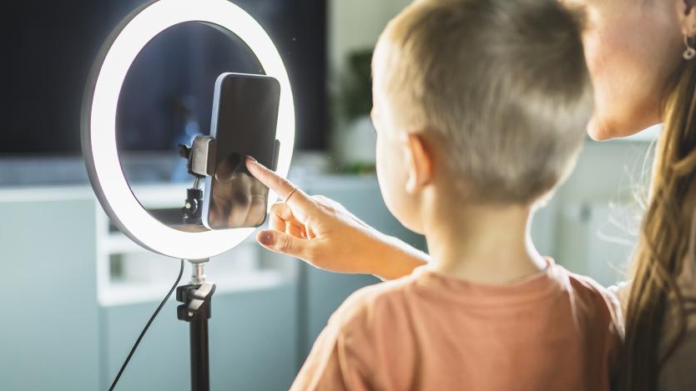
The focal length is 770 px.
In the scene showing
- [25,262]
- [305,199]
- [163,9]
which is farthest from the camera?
[25,262]

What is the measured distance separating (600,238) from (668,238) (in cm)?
178

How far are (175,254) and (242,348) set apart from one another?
1.50 m

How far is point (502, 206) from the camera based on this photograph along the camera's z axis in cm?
66

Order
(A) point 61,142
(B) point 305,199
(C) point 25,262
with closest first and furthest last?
1. (B) point 305,199
2. (C) point 25,262
3. (A) point 61,142

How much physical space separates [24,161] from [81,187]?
18 cm

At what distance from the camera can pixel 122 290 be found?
2.08 metres

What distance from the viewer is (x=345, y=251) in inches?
36.8

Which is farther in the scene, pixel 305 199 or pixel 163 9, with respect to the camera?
pixel 305 199

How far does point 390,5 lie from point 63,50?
1.40m

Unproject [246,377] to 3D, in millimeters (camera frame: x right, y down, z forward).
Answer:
(-296, 531, 2260)

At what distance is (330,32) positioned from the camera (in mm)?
2936

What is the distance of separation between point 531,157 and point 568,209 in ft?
6.54

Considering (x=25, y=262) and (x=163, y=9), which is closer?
(x=163, y=9)

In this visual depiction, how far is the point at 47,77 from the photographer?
217 cm

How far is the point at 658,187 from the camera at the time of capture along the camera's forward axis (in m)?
0.77

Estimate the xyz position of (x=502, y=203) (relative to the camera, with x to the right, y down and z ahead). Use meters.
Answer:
(0.13, 0.01, 0.65)

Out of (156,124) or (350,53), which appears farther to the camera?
(350,53)

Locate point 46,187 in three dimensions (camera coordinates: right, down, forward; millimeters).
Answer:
(-798, -20, 2055)

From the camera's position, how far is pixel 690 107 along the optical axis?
29.9 inches

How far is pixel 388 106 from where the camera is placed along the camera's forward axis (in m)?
0.66

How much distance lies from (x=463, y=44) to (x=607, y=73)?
0.31m

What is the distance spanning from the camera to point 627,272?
0.82 meters
